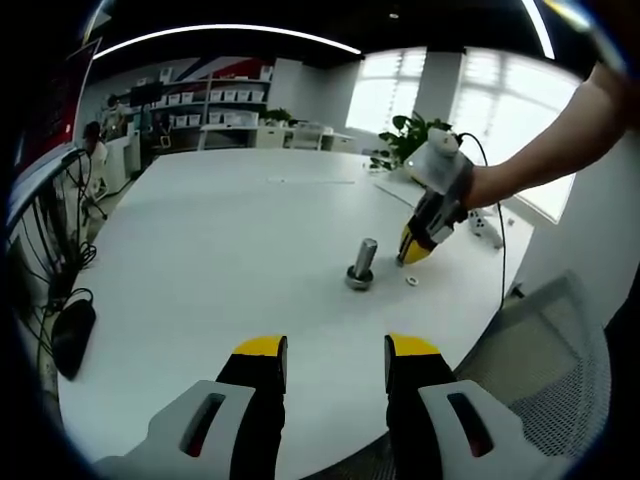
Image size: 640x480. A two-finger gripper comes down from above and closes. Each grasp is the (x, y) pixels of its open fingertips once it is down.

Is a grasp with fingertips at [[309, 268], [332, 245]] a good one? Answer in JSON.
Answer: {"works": false, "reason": "misses"}

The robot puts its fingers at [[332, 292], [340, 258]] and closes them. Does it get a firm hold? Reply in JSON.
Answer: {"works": false, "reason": "misses"}

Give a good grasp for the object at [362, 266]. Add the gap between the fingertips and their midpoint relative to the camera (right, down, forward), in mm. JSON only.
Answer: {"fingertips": [[347, 257], [378, 269]], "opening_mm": 42, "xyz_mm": [38, 25, 264]}

